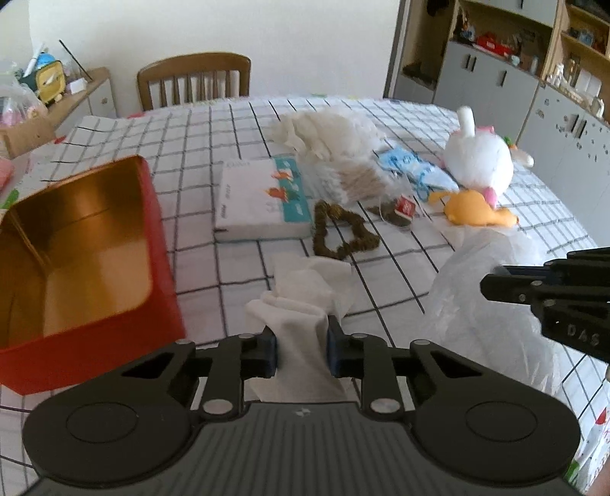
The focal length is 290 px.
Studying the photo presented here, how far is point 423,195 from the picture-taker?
32.5cm

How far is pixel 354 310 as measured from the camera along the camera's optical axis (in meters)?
0.212

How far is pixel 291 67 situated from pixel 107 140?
0.956 m

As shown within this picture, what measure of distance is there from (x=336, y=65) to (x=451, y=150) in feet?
3.464

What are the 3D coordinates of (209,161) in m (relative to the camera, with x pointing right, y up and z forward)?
(-0.119, 0.120, 0.342)

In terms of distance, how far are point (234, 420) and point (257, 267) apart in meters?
0.181

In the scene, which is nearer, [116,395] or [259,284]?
[116,395]

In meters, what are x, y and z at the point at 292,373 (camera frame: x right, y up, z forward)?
(-0.004, -0.055, 0.123)

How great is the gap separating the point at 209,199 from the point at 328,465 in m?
0.285

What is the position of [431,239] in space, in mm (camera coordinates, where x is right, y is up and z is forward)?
(133, 15, 273)

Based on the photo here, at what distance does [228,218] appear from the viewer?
24.0 centimetres

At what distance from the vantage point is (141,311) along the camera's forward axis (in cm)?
13.3

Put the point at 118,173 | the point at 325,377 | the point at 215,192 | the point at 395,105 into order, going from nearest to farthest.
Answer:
the point at 325,377, the point at 118,173, the point at 215,192, the point at 395,105

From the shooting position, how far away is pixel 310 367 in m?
0.122

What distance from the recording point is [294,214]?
0.815ft

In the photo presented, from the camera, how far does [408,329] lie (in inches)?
8.01

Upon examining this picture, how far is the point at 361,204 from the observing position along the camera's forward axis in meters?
0.301

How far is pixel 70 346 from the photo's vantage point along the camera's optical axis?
12.0 cm

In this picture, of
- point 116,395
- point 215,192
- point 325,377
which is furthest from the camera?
point 215,192

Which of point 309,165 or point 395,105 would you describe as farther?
point 395,105

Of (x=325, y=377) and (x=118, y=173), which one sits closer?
(x=325, y=377)

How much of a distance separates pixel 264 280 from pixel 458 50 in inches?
106.73

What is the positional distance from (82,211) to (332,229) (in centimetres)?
26.7
